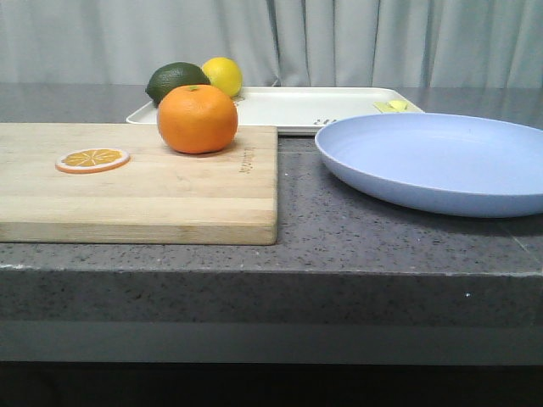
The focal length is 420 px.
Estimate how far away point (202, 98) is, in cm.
36.5
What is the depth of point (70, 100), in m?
0.85
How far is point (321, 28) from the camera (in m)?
0.78
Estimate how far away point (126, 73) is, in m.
0.84
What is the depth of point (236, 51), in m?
0.84
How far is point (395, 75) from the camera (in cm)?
82.4
